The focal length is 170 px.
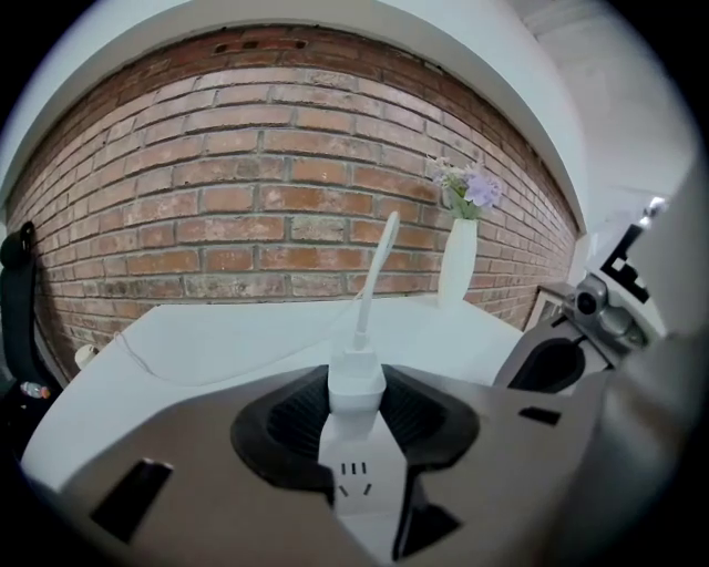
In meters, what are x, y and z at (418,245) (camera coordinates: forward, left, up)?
(0.409, -0.163, 0.099)

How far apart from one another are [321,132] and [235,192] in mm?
210

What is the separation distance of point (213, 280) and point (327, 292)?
25.5 centimetres

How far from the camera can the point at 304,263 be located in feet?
1.127

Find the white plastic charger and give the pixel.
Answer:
(356, 377)

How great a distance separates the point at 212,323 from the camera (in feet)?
0.809

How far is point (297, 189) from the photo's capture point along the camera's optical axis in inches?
11.59

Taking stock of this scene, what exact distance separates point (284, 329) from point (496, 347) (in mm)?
381

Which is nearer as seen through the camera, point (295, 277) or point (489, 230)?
point (295, 277)

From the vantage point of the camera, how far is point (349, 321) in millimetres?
309

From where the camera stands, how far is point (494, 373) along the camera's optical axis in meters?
0.183

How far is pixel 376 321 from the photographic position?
31.5cm

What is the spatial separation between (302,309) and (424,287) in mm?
334

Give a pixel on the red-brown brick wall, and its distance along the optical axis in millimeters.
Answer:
[222, 199], 257 millimeters

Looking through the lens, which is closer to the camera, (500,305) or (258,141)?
(258,141)

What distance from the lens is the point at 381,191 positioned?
340 millimetres

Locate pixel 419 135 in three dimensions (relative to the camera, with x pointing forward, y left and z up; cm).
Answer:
(31.9, -16.0, 36.7)

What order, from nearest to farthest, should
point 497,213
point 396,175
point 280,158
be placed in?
1. point 280,158
2. point 396,175
3. point 497,213

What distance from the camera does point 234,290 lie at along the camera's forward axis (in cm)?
31.6
